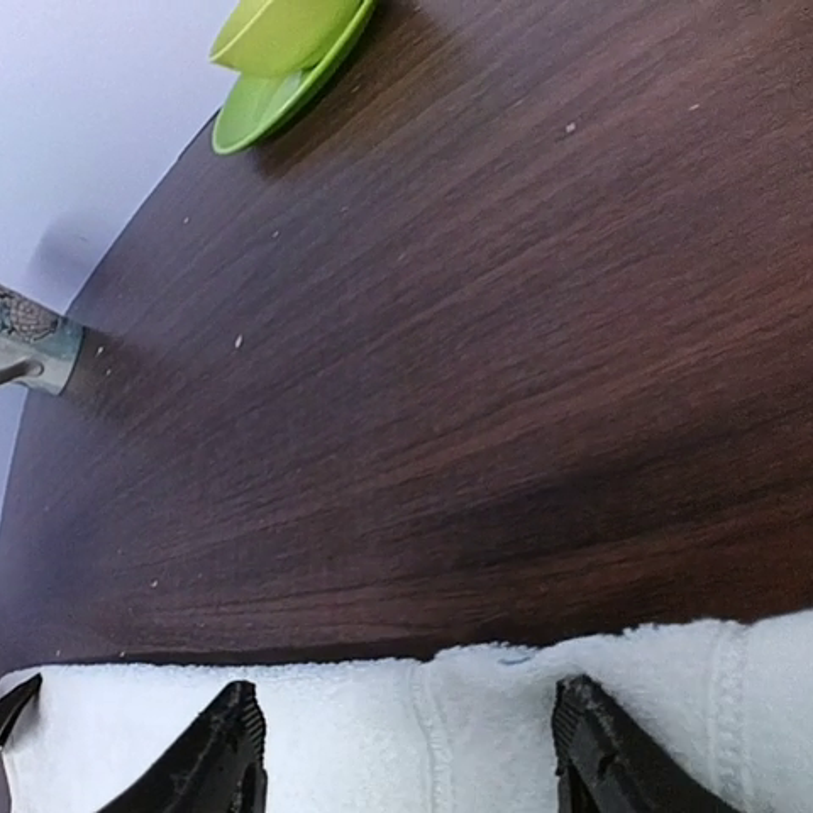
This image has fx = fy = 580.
Measured at the fingertips, my distance to the towel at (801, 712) is 68 millimeters.
